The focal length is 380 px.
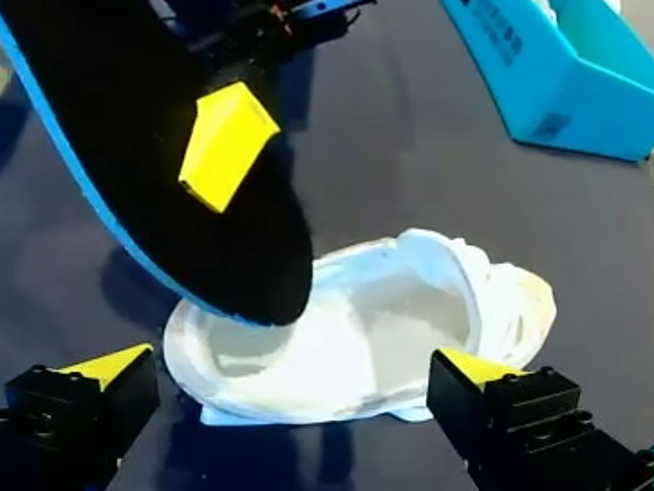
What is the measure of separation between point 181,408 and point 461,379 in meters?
0.220

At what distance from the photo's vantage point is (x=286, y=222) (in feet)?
0.572

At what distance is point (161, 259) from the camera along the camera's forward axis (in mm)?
97

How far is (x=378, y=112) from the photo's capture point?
388mm

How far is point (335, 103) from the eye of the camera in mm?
383

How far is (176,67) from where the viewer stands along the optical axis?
11.4cm

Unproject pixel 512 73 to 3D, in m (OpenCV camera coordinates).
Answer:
(0.234, -0.206, 0.395)

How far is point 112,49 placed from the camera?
3.39 inches

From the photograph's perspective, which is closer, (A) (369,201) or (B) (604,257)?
(A) (369,201)

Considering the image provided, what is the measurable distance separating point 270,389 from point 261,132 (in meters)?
0.127

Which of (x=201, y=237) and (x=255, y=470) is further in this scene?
(x=255, y=470)

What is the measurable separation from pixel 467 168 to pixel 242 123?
31.3 cm

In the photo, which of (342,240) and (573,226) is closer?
(342,240)

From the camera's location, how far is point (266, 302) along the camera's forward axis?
14.5 cm

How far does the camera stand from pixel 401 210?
0.341 m

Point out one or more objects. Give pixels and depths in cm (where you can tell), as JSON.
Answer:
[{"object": "insole", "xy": [105, 76], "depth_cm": 8.4}, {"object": "shoe", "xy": [378, 324]}]

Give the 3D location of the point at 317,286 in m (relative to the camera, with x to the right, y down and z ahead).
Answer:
(-0.006, 0.023, 0.218)

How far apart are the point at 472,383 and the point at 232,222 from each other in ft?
0.315
